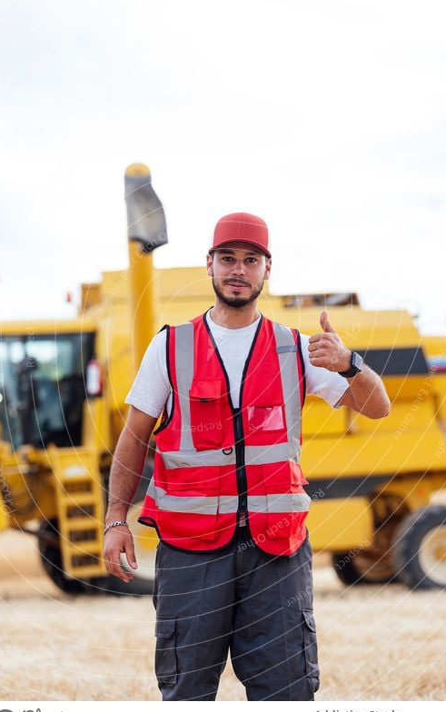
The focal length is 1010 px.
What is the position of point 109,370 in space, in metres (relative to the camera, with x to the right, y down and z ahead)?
(-0.87, 0.11, 7.76)

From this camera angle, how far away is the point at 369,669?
5.41 meters

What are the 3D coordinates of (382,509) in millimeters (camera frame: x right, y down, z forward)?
(1383, 1324, 8785)

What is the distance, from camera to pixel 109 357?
7.97m

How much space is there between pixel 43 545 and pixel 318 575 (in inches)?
110

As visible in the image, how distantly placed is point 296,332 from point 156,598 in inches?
36.7

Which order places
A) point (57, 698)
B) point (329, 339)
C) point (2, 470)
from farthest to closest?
point (2, 470) > point (57, 698) > point (329, 339)

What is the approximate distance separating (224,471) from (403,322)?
5.33 metres

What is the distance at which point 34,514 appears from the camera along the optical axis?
9.00m

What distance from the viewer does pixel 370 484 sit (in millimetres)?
8379

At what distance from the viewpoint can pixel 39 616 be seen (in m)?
7.34

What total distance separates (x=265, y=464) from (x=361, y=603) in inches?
200

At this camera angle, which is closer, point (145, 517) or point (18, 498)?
point (145, 517)

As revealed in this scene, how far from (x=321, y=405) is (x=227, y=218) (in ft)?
16.4

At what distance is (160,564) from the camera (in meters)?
3.12

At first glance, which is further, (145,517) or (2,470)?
(2,470)

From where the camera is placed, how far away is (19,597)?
8.56m

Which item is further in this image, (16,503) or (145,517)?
(16,503)

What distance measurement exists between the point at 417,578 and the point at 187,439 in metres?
6.01

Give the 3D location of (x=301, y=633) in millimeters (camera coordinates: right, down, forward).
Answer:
(234, 832, 3041)

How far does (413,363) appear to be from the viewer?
8.26 meters

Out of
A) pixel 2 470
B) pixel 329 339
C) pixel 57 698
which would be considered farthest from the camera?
pixel 2 470

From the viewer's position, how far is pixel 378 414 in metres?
3.17
